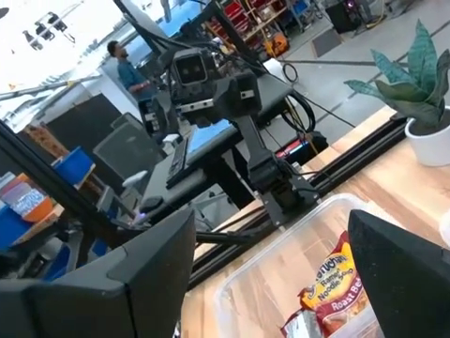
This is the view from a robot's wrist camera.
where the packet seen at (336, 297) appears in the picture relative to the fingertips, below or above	below
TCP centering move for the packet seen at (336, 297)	right: 10.8 cm and down: 24.2 cm
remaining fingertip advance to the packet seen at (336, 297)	22.2 cm
